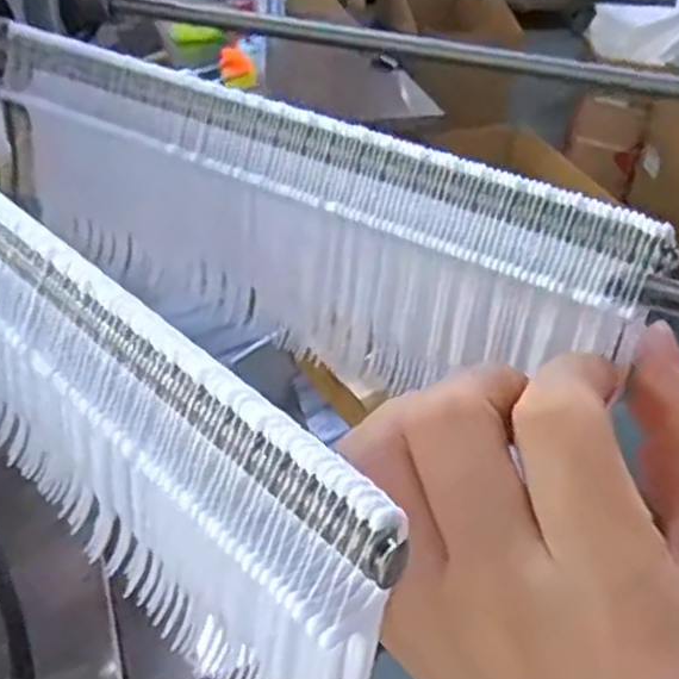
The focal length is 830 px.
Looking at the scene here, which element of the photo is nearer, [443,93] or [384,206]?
[384,206]

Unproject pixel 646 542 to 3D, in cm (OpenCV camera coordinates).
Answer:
(6.1, 4.0, 16.3)

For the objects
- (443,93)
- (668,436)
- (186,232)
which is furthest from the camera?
(443,93)

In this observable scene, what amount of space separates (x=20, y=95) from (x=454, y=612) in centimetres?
20.3

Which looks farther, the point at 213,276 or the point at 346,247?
the point at 213,276

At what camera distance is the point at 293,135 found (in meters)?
0.225

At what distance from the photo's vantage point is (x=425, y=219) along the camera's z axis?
20.9 centimetres

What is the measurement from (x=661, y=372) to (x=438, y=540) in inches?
2.94

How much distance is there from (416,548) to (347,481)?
6.4cm

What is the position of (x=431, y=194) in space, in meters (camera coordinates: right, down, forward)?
(0.023, -0.036, 0.209)

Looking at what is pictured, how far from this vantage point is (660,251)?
0.609ft

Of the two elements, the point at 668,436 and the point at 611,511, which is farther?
the point at 668,436

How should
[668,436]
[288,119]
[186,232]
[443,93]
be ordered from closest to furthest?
[668,436] → [288,119] → [186,232] → [443,93]

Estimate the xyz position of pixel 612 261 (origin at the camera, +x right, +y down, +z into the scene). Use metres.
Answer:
(0.063, -0.018, 0.190)

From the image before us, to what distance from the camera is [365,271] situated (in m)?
0.235

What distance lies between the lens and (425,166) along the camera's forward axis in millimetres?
209

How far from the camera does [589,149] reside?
103.03 inches

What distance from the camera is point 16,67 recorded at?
0.867ft

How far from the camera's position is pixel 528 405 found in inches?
6.72

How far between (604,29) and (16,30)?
8.100ft

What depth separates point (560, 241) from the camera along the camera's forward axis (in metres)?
0.196

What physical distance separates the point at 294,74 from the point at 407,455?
7.050 ft
